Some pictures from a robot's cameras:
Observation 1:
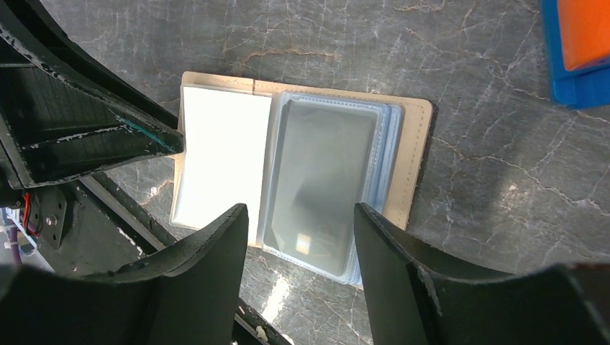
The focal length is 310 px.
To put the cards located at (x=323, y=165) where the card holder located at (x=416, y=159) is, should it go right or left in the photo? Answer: Right
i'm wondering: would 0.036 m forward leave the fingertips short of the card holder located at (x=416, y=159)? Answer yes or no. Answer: No
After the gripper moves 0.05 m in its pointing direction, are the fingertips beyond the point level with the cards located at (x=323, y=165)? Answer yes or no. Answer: Yes
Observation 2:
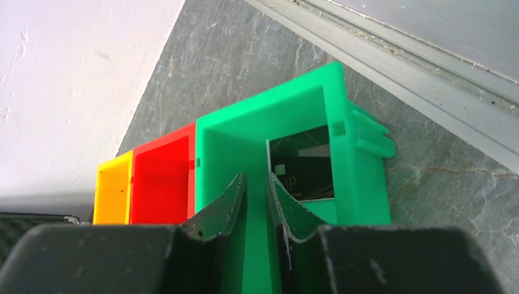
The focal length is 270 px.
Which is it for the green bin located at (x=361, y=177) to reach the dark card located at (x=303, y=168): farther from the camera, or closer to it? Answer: Farther
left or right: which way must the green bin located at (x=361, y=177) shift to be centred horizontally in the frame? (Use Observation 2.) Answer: Left
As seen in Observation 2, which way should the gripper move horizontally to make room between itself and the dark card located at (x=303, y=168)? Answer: Left
